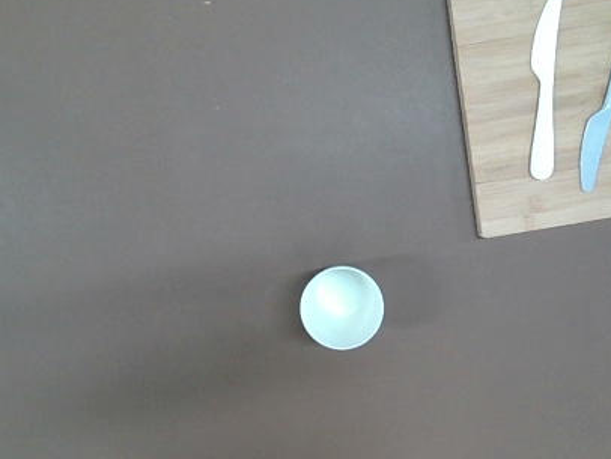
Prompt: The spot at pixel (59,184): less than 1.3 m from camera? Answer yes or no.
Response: Yes.

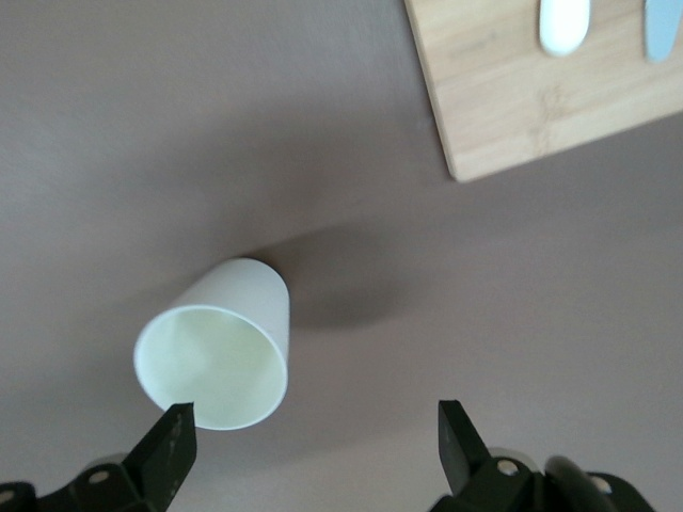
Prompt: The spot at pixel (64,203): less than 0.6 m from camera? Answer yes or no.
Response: Yes.

